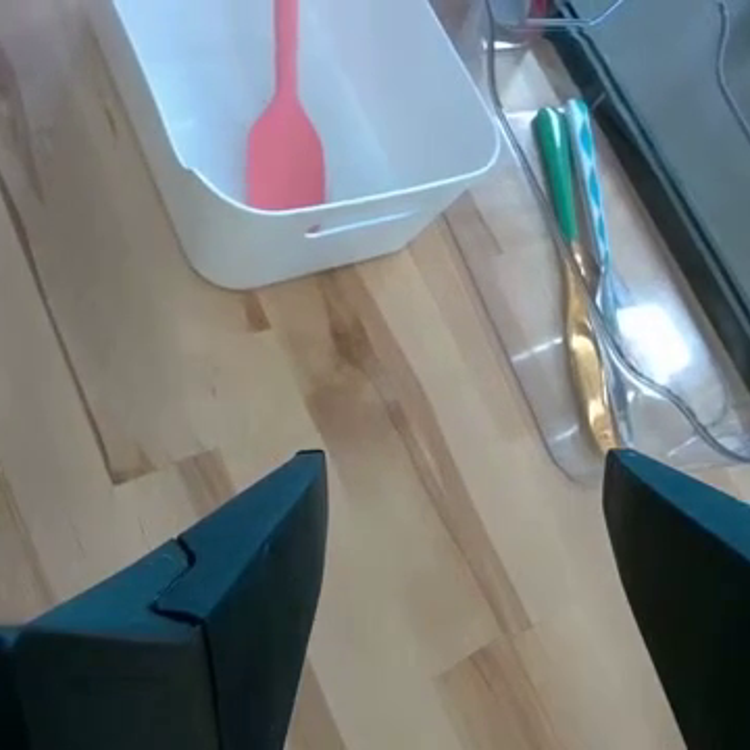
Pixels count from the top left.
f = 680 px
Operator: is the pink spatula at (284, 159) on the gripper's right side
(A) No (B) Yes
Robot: A
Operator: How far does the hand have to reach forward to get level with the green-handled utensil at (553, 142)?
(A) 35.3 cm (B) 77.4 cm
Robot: A
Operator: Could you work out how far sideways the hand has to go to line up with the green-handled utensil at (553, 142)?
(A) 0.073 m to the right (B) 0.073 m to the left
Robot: A
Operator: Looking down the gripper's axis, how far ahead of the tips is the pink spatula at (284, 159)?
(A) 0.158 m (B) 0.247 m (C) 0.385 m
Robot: B
